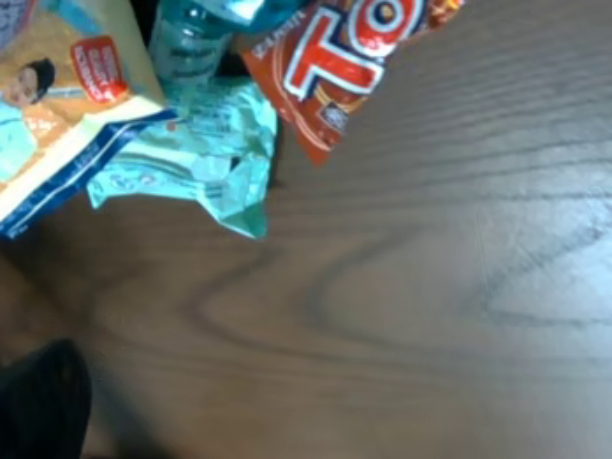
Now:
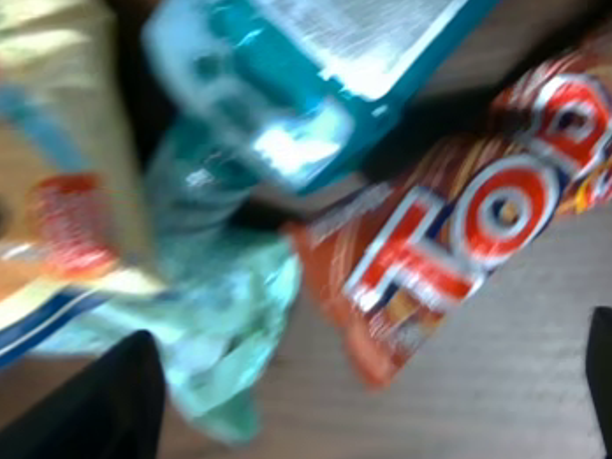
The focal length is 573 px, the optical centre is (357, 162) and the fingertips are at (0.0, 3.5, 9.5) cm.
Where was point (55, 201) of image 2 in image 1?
[82, 56]
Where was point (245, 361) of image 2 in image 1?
[249, 178]
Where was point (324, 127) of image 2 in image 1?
out of view
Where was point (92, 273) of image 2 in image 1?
[114, 102]
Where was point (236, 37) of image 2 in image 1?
out of view
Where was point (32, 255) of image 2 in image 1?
[74, 95]
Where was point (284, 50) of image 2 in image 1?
out of view
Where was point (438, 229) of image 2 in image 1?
[339, 33]
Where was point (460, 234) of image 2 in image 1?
[354, 34]
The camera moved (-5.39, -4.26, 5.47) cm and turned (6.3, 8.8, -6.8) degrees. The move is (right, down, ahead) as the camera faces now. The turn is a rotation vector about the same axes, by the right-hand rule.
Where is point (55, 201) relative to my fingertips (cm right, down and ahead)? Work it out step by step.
In image 1: (82, 56)
Lens distortion: small
With the camera's turn undone = (82, 56) rotated by (-6.3, -8.8, 6.8) degrees = (-17, 74)
Parallax in y = 74 − 201 = -127 px
Pixels from centre = 74 − 162 = -88 px
Depth = (focal length × move down − pixels from centre × move ahead) / parallax = (573 × (-4.26) − (-88) × 5.47) / (-127) = (-2440.98 − (-481.36)) / (-127) = -1959.62 / (-127) = 15.4 cm
Right of the camera = (x − centre x) × depth / focal length = (55 − 357) × 15.4 / 573 = -8.1 cm
Down from the camera = (y − centre y) × depth / focal length = (201 − 162) × 15.4 / 573 = 1.0 cm
Offset = (right, down, depth) − fingertips = (-8.1, 1.0, 15.4) − (0.0, 3.5, 9.5) = (-8.1, -2.5, 5.9) cm
Between the fingers? no
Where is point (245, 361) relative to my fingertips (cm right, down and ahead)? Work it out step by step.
In image 1: (249, 178)
Lens distortion: small
With the camera's turn undone = (249, 178) rotated by (-6.3, -8.8, 6.8) degrees = (148, 224)
Parallax in y = 224 − 361 = -137 px
Pixels from centre = 224 − 162 = 62 px
Depth = (focal length × move down − pixels from centre × move ahead) / parallax = (573 × (-4.26) − 62 × 5.47) / (-137) = (-2440.98 − 339.14) / (-137) = -2780.12 / (-137) = 20.3 cm
Right of the camera = (x − centre x) × depth / focal length = (245 − 357) × 20.3 / 573 = -4.0 cm
Down from the camera = (y − centre y) × depth / focal length = (361 − 162) × 20.3 / 573 = 7.1 cm
Offset = (right, down, depth) − fingertips = (-4.0, 7.1, 20.3) − (0.0, 3.5, 9.5) = (-4.0, 3.6, 10.8) cm
Between the fingers? no
